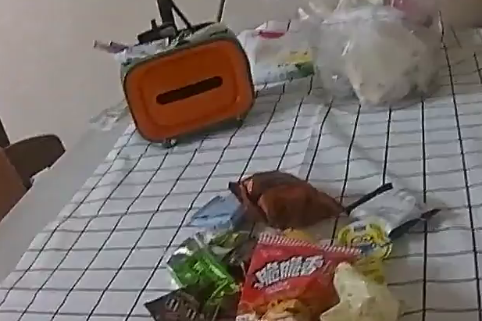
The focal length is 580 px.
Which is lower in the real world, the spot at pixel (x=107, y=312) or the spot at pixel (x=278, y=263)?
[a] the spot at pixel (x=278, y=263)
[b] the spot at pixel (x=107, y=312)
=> b
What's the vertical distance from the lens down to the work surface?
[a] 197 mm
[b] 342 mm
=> b
